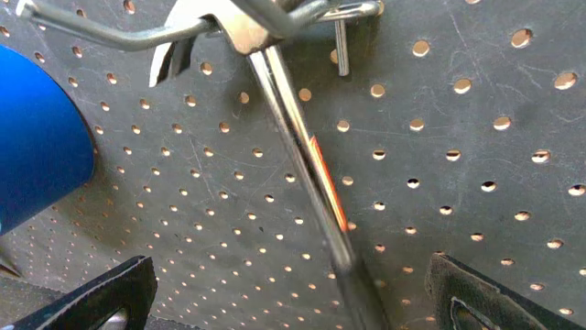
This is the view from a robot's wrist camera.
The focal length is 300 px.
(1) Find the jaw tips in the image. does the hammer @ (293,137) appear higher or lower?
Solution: higher
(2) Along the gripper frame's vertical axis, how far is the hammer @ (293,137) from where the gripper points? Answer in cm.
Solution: up 2.9 cm
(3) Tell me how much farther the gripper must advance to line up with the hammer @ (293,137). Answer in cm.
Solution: 3.6 cm
